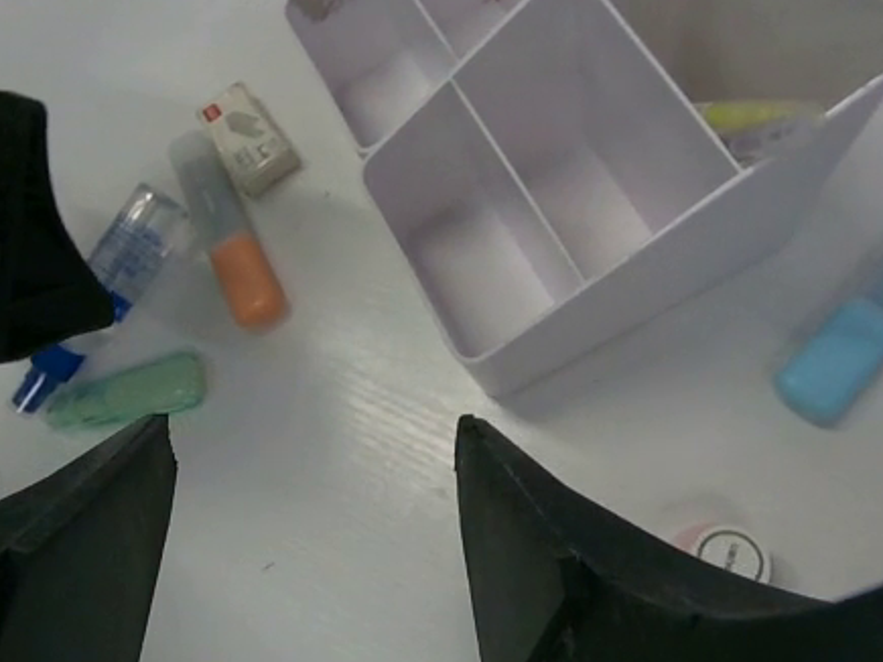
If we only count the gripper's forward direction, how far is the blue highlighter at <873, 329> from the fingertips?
Approx. 108 mm.
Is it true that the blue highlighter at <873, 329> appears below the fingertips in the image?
No.
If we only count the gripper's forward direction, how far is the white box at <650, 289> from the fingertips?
Approx. 113 mm.
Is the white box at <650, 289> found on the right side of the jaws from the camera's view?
Yes.
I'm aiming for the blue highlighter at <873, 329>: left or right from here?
Right, that's it.
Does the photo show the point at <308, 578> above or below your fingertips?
The point at <308, 578> appears below the fingertips in the photo.
